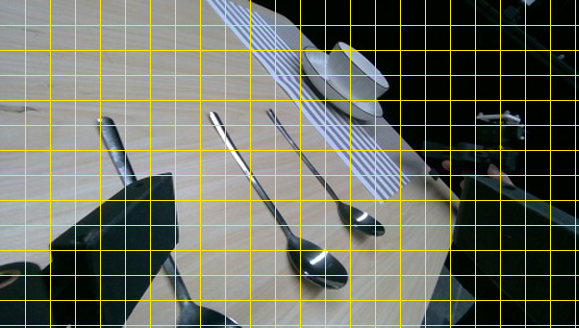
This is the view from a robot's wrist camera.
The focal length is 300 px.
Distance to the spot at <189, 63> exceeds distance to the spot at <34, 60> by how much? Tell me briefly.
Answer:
by 115 millimetres
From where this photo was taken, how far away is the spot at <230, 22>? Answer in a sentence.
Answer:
The camera is 468 millimetres from the spot at <230, 22>.
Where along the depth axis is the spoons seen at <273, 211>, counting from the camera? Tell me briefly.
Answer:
Maybe 238 millimetres.
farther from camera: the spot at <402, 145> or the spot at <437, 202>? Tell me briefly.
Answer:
The spot at <402, 145>, by depth.
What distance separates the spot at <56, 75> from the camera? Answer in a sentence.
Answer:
It's 199 millimetres away.
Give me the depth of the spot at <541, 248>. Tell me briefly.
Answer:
About 64 millimetres from the camera.
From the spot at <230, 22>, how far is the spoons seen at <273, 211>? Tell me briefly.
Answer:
Around 359 millimetres, point to point.
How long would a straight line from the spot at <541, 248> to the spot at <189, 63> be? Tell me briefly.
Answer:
322 millimetres or so.
